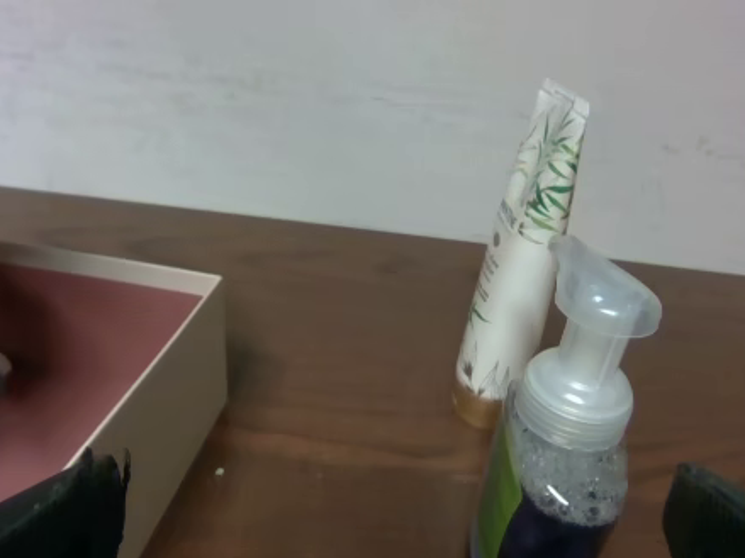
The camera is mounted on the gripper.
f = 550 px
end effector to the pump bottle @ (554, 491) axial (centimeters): 7
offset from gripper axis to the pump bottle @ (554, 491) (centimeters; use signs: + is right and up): [+6, -7]
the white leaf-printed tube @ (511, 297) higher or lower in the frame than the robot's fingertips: higher
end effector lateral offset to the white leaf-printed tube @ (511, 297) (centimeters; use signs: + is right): +7
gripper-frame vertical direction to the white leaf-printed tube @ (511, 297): down
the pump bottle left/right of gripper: right
